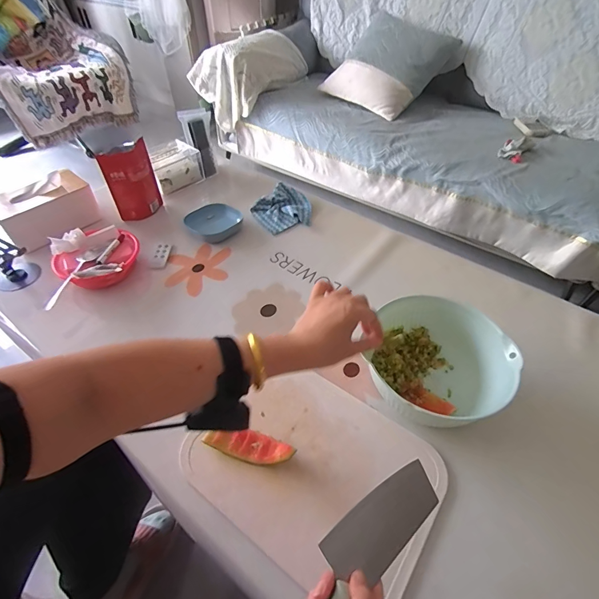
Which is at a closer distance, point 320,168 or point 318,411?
point 318,411

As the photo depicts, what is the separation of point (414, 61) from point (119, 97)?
1.655 meters

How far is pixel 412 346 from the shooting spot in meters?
0.669

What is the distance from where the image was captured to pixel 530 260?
128.2 cm

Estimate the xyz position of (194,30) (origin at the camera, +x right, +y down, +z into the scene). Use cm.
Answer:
(-61.9, -158.2, 215.2)

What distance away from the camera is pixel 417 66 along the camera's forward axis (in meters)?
1.522

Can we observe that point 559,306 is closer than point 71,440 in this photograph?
No

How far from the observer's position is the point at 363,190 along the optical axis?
5.091 ft

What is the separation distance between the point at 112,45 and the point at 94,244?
194.5cm

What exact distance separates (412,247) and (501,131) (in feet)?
2.927

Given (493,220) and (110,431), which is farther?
(493,220)

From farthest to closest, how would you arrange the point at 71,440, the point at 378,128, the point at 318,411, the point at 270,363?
the point at 378,128 > the point at 318,411 > the point at 270,363 > the point at 71,440

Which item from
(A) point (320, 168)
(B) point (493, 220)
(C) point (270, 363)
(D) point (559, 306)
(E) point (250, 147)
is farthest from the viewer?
(E) point (250, 147)

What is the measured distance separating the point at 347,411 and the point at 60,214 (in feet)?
2.774

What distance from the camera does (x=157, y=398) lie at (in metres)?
0.340

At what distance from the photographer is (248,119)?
168.0 centimetres

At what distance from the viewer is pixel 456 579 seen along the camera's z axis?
1.484ft

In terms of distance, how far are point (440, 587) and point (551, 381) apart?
438mm

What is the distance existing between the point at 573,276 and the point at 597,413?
0.768m

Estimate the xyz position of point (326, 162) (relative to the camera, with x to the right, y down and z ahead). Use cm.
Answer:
(11.5, -59.4, 159.2)

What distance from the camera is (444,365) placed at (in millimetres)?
660

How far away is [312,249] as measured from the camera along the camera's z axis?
35.38 inches

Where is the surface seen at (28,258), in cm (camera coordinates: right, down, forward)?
(-65.5, -10.0, 88.6)
